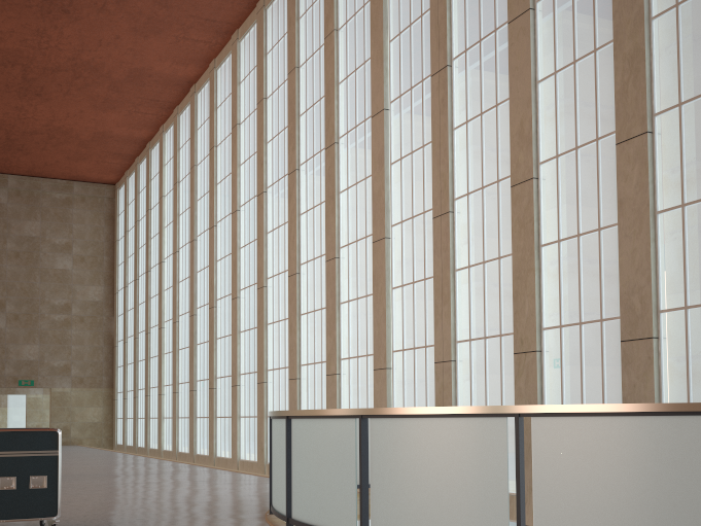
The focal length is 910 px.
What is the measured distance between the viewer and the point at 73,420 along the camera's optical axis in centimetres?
5895

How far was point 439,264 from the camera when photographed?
71.5 feet

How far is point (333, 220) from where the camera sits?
27905 millimetres

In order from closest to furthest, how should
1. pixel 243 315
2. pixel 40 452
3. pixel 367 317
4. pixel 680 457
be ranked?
pixel 680 457
pixel 40 452
pixel 367 317
pixel 243 315

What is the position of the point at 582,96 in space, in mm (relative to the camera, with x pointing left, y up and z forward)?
(-4392, 3138, 17581)

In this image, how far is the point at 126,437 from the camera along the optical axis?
56.1m

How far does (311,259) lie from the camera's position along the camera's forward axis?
2965 cm

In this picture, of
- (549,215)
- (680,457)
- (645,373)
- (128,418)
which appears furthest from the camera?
(128,418)

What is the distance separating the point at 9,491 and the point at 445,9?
15.1 metres

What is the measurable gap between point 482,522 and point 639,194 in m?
8.16

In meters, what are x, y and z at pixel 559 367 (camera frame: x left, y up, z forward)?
(-4.06, -2.03, 17.50)

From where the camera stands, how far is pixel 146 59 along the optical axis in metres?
41.2

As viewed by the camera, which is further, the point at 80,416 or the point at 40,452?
the point at 80,416

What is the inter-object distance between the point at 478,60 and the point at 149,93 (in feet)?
90.3

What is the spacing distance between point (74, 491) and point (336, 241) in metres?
10.8

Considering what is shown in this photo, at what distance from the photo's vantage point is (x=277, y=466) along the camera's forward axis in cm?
1404

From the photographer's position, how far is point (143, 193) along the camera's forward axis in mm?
54619

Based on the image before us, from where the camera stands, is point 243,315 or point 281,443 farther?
point 243,315

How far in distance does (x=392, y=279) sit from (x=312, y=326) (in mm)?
5777

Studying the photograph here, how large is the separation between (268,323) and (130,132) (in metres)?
22.3

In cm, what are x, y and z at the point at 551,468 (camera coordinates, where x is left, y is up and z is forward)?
(-204, -209, 905)

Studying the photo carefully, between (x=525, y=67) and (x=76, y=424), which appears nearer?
(x=525, y=67)

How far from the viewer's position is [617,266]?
16.2 m
